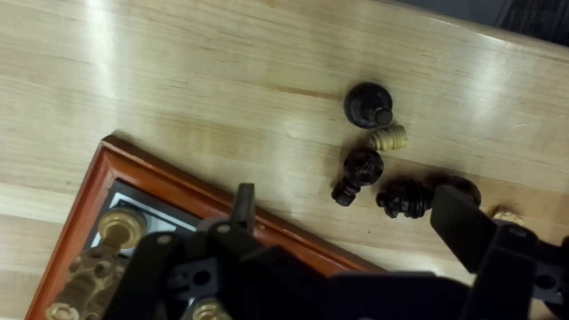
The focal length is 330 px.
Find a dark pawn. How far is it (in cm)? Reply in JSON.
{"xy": [362, 162], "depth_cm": 21.9}
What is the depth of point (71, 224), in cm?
23.8
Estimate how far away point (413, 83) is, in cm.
22.3
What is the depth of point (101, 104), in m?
0.22
